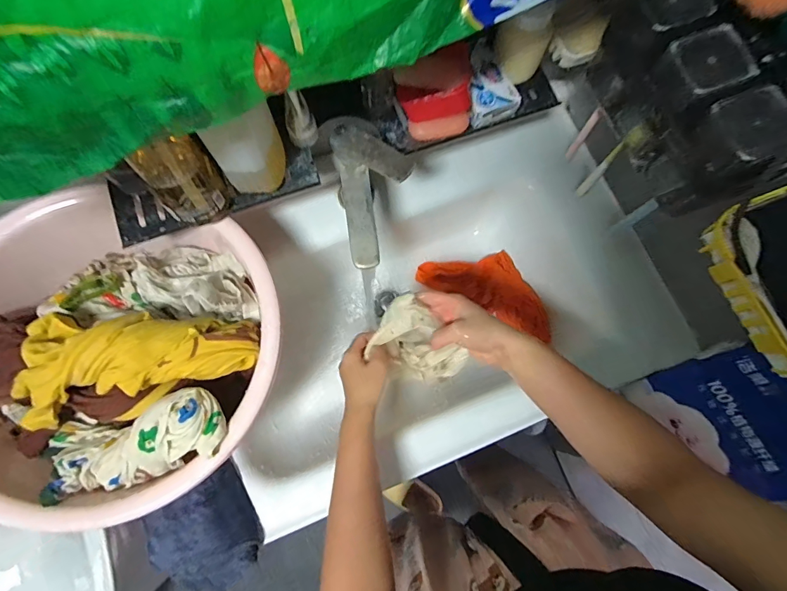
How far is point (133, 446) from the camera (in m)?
0.401
